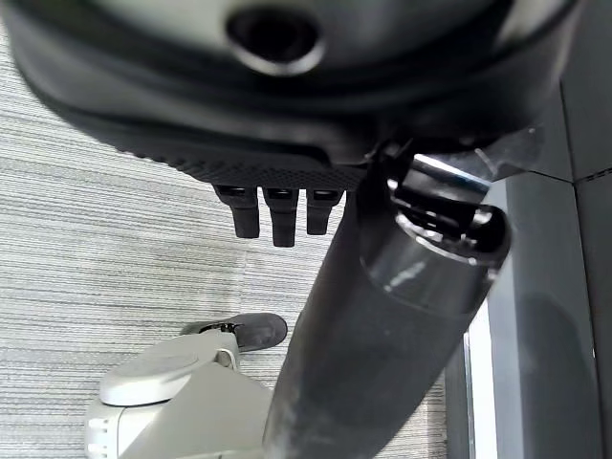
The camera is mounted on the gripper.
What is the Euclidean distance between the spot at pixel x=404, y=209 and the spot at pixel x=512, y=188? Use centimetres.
66.7
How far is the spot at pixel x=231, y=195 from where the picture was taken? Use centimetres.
11.3
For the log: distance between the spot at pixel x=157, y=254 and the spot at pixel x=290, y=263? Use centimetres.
25.1
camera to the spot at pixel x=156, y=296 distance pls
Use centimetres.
52.5
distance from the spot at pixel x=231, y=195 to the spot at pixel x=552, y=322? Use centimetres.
71.3
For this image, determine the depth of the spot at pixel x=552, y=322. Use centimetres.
58.3
